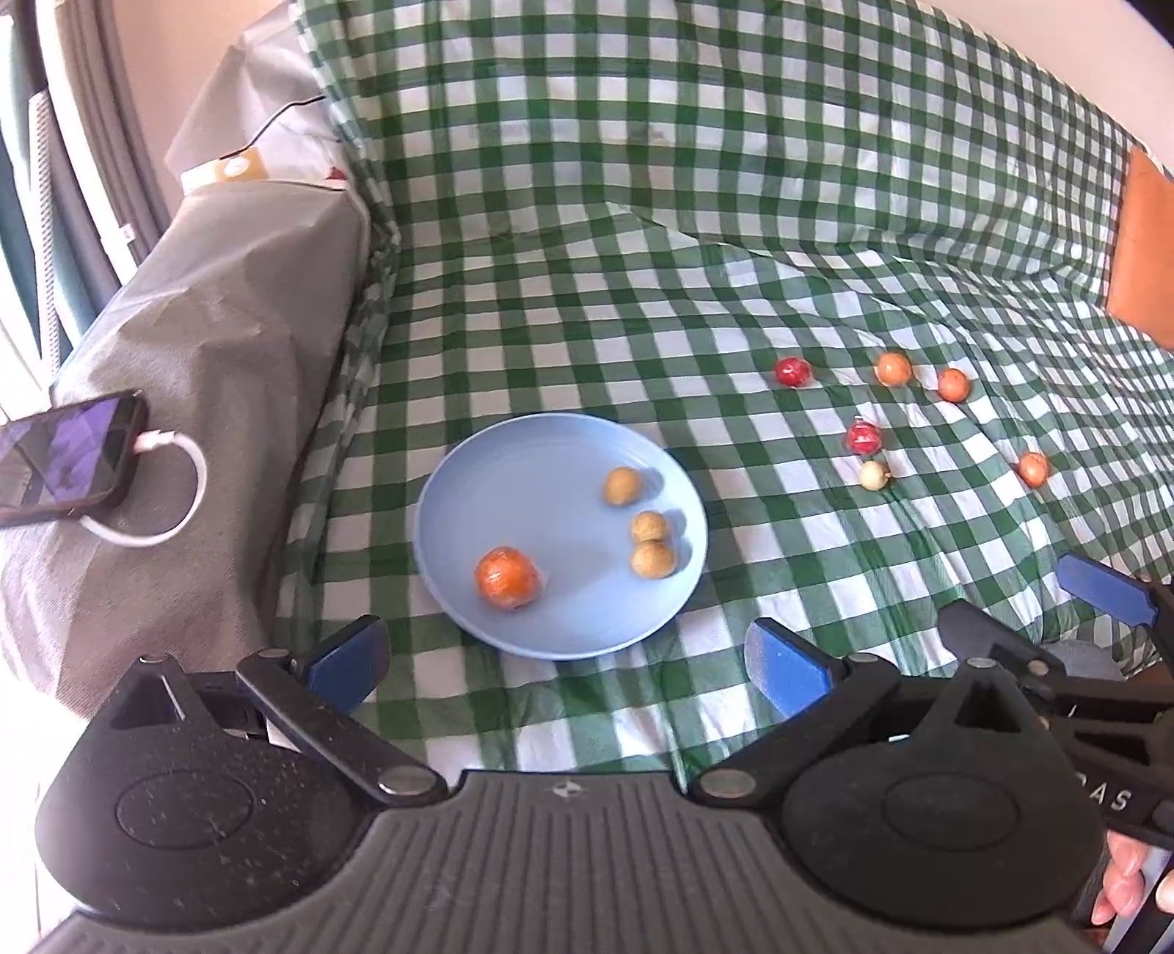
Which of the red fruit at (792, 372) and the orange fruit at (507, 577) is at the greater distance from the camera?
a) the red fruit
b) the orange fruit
a)
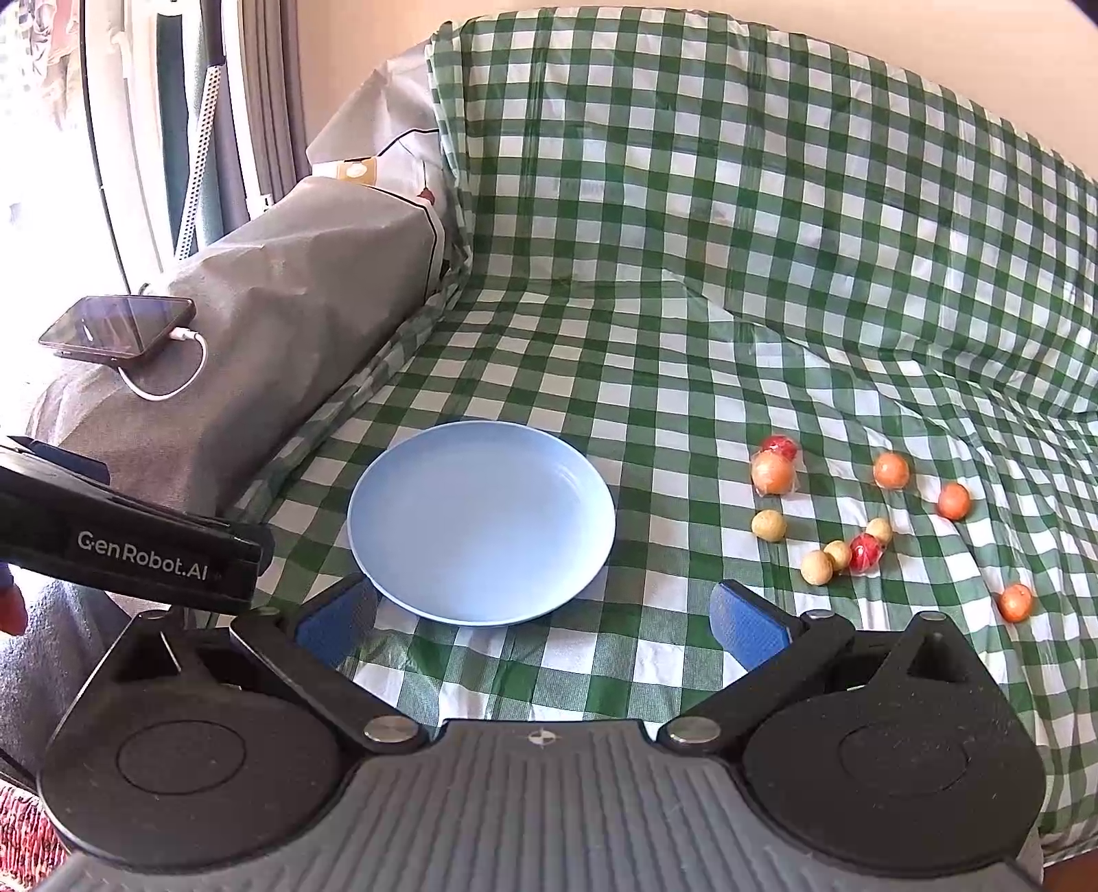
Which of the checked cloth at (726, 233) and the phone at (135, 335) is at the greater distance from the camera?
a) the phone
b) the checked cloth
b)
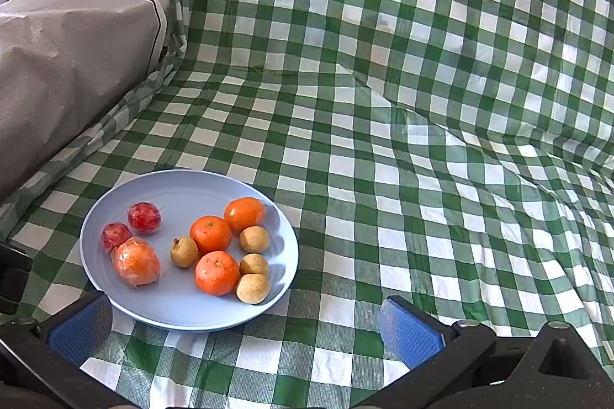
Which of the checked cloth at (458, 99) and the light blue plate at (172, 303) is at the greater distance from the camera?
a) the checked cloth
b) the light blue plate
a)
